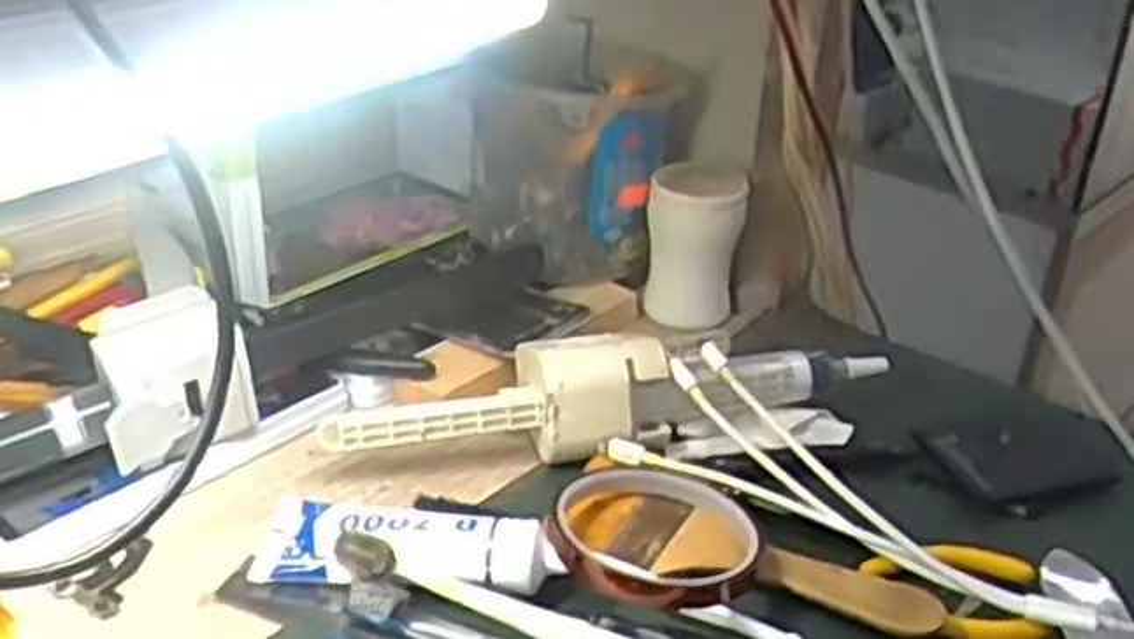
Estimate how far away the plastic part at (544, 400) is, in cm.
56.2
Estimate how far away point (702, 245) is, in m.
0.658
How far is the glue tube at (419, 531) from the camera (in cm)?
49.3
